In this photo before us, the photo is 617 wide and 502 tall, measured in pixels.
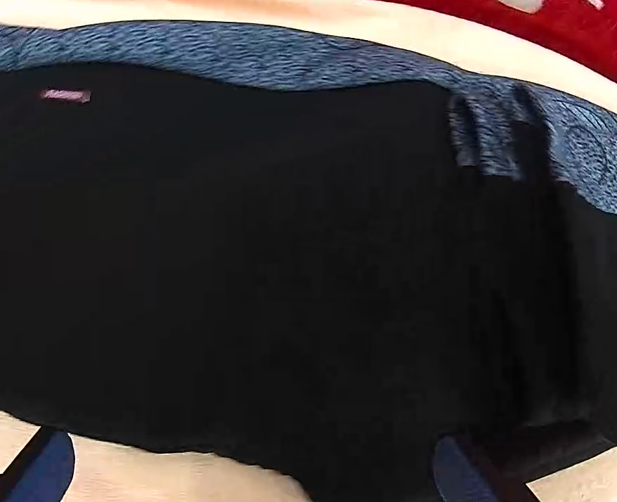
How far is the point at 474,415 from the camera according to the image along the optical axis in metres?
0.156

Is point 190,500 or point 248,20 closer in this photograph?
point 190,500

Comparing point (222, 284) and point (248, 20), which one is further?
point (248, 20)

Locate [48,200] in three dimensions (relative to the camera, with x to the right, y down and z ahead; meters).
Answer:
(-0.102, -0.023, 0.151)

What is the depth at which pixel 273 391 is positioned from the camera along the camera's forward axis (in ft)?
0.485

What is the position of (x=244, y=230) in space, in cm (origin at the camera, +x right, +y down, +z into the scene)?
(-2.4, -0.8, 16.3)

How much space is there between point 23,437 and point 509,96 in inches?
10.71

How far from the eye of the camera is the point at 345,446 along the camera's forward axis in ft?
0.480

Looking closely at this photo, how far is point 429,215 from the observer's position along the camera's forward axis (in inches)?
6.81

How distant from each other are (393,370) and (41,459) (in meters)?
0.120

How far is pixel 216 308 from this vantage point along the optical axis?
0.152 metres

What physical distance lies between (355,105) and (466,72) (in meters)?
0.070

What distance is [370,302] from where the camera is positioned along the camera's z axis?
160 mm

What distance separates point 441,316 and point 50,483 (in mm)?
143

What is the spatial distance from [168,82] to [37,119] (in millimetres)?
61

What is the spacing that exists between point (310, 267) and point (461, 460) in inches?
3.56

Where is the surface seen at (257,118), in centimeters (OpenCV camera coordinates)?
(-2.1, -5.7, 18.1)

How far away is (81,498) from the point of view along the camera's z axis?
13.6 cm

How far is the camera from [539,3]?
0.683 feet

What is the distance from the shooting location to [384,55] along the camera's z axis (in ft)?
0.670
